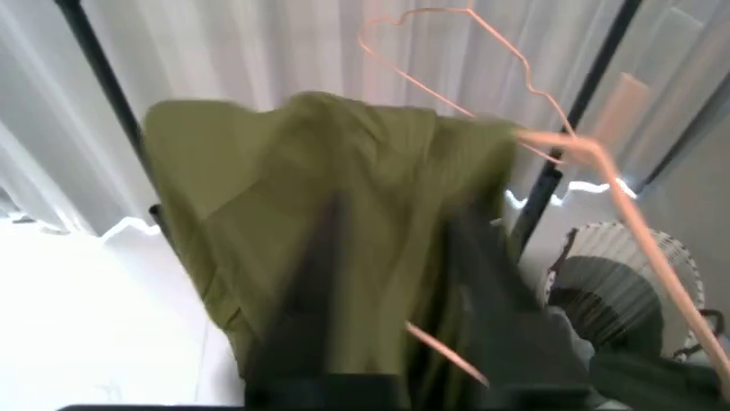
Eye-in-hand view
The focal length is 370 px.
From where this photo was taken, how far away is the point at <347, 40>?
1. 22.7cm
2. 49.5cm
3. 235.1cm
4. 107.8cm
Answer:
4
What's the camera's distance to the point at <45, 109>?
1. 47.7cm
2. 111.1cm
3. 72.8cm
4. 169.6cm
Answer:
2
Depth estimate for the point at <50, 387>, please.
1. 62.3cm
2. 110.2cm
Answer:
2
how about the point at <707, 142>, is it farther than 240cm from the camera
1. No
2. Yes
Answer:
1
